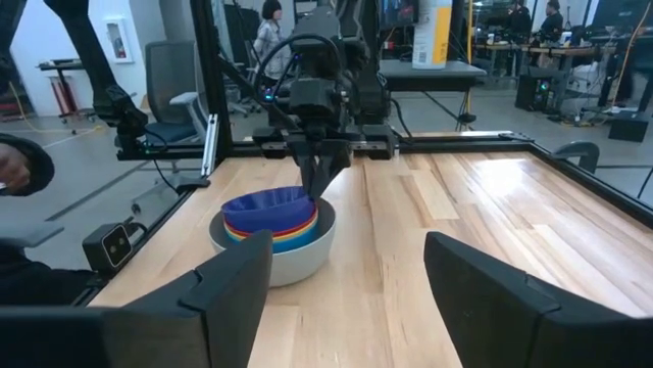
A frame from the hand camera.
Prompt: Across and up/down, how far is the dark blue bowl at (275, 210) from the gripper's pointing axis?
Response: 6.4 centimeters left; 9.9 centimeters down

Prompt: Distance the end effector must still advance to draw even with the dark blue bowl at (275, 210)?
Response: roughly 24.2 centimeters

